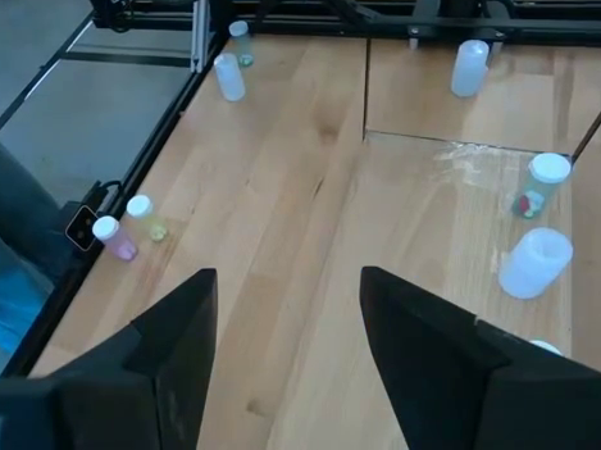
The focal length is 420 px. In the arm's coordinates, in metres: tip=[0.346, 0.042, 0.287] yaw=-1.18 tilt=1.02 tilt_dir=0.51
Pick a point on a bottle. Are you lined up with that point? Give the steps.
Bottle: pixel (139, 205)
Spot straight below the gripper: (338, 440)
Gap right in the picture ≈ -0.188 m
Gap up in the picture ≈ 0.231 m
Picture right, in the arm's axes = (cos(yaw), sin(yaw)) = (cos(-1.18), sin(-1.18)) = (0.381, -0.925)
Picture up, in the arm's axes = (-sin(yaw), cos(yaw)) = (0.925, 0.381)
Move = gap right × picture right + gap up × picture up = -0.188 × (0.381, -0.925) + 0.231 × (0.925, 0.381) = (0.142, 0.262) m
Goal = tip + move = (0.346, 0.042) + (0.142, 0.262) = (0.488, 0.304) m
Length of the move = √(0.142² + 0.262²) = 0.298 m
Lined up (within 0.02 m)? 0.298 ≥ 0.02, so no
